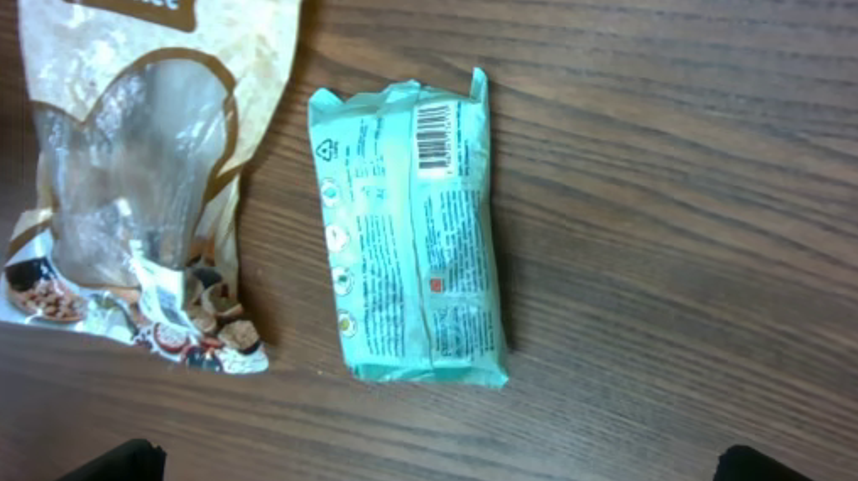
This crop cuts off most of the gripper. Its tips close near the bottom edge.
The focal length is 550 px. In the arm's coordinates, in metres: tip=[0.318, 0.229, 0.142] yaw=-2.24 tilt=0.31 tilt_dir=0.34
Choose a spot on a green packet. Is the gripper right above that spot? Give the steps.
Green packet: pixel (399, 139)
Going straight down, the gripper lands at: (545, 265)
Offset right in the picture ~ -0.057 m
Offset up in the picture ~ 0.052 m
Picture right, in the arm's axes = (cos(yaw), sin(yaw)) = (cos(-2.24), sin(-2.24)) = (-0.620, -0.784)
Picture up, in the arm's axes = (-sin(yaw), cos(yaw)) = (0.784, -0.620)
Move = offset right * picture right + offset up * picture up = -0.057 * (-0.620, -0.784) + 0.052 * (0.784, -0.620) = (0.076, 0.012) m
New position = tip + move = (0.318, 0.229) + (0.076, 0.012) = (0.394, 0.241) m
Length of the move = sqrt(0.076**2 + 0.012**2) = 0.077 m
Lined up (within 0.02 m)? 0.077 >= 0.02, so no
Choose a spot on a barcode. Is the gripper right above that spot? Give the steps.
Barcode: pixel (433, 115)
Going straight down, the gripper lands at: (545, 265)
Offset right in the picture ~ -0.044 m
Offset up in the picture ~ 0.061 m
Picture right, in the arm's axes = (cos(yaw), sin(yaw)) = (cos(-2.24), sin(-2.24)) = (-0.620, -0.784)
Picture up, in the arm's axes = (-sin(yaw), cos(yaw)) = (0.784, -0.620)
Move = offset right * picture right + offset up * picture up = -0.044 * (-0.620, -0.784) + 0.061 * (0.784, -0.620) = (0.075, -0.003) m
New position = tip + move = (0.318, 0.229) + (0.075, -0.003) = (0.393, 0.226) m
Length of the move = sqrt(0.075**2 + (-0.003)**2) = 0.075 m
Lined up (within 0.02 m)? 0.075 >= 0.02, so no
